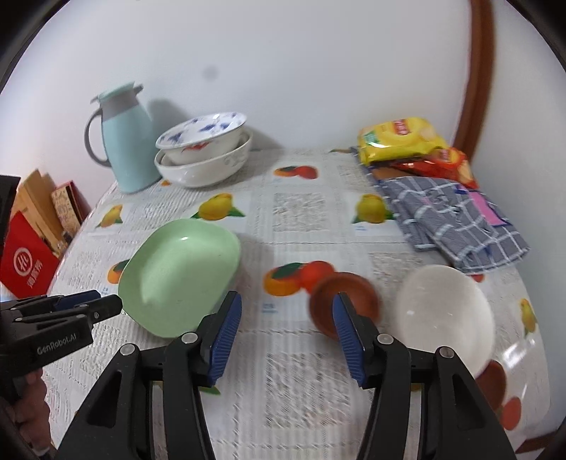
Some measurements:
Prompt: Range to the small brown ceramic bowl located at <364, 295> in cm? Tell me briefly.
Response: 20.7 cm.

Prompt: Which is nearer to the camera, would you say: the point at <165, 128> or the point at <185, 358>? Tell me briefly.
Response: Should be the point at <185, 358>.

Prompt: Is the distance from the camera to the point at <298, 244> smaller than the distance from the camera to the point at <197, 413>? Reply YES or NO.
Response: NO

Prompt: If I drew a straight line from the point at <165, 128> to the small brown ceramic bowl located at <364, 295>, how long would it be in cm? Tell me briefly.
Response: Best guess: 55.0 cm.

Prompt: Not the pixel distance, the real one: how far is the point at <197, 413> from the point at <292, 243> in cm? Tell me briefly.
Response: Looks like 24.7 cm.

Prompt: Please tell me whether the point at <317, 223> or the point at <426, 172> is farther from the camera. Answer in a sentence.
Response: I think the point at <426, 172>.

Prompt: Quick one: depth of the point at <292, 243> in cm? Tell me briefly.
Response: Looks like 28.3 cm.

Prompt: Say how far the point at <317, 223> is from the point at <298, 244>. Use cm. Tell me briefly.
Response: Around 4.7 cm.

